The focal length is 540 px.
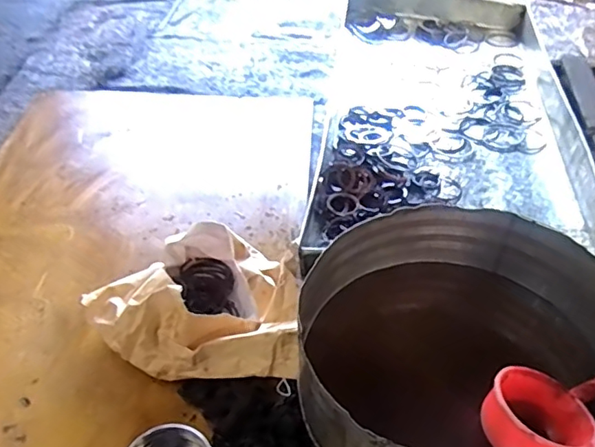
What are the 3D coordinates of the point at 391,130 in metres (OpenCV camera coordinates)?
(0.277, -0.262, 1.629)

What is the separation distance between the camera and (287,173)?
1662 millimetres

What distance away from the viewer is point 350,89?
1.901 metres

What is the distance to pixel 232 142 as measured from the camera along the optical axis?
1.791 metres

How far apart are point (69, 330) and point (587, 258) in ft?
3.763

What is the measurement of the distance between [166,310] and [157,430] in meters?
0.281

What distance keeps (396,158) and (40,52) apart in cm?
147.3

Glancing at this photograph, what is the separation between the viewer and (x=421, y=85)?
1.839m

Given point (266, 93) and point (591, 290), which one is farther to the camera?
point (266, 93)

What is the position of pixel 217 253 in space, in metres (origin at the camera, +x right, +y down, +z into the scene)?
(-0.196, 0.079, 1.337)

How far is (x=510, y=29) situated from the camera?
208.5 cm

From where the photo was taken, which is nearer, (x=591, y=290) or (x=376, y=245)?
(x=591, y=290)

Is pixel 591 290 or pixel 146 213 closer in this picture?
pixel 591 290

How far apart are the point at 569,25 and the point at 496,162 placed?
120.2 centimetres

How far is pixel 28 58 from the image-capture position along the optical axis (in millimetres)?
2171

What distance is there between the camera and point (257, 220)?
1.550m

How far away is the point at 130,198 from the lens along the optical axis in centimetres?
162.9

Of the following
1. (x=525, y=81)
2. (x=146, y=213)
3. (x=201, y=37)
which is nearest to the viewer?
(x=146, y=213)

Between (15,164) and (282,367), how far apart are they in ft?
3.798

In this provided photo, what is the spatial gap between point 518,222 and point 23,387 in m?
1.117

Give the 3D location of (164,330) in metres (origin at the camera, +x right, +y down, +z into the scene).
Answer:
(-0.289, 0.237, 1.154)

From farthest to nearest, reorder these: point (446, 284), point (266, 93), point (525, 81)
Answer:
point (266, 93) → point (525, 81) → point (446, 284)

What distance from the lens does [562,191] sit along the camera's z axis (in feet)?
4.639
